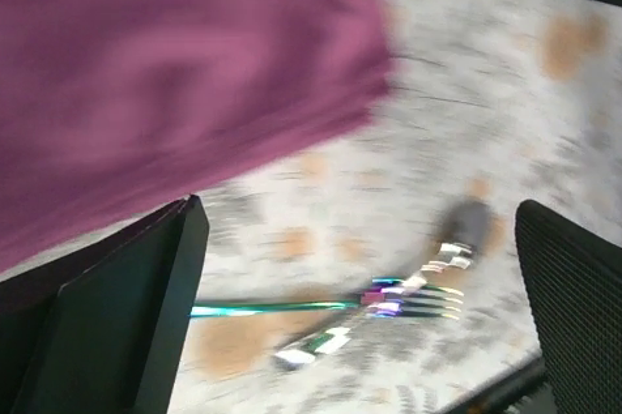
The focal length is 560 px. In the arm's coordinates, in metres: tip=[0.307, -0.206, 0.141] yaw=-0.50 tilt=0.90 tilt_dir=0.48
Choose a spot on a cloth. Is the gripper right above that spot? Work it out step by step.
Cloth: at (98, 34)
Going straight down, the gripper lands at: (192, 137)
Error right in the picture: about -0.037 m
Error up in the picture: about 0.046 m
Picture right, in the arm's axes = (cos(yaw), sin(yaw)) = (cos(-0.50), sin(-0.50)) = (0.878, -0.479)
Picture up, in the arm's axes = (-sin(yaw), cos(yaw)) = (0.479, 0.878)
Move = error right * picture right + error up * picture up = -0.037 * (0.878, -0.479) + 0.046 * (0.479, 0.878) = (-0.010, 0.058) m
Target = tip + move = (0.307, -0.206) + (-0.010, 0.058) = (0.297, -0.148) m
Distance to move = sqrt((-0.010)^2 + 0.058^2) = 0.059 m
Lined up (within 0.02 m)? 0.059 >= 0.02, so no
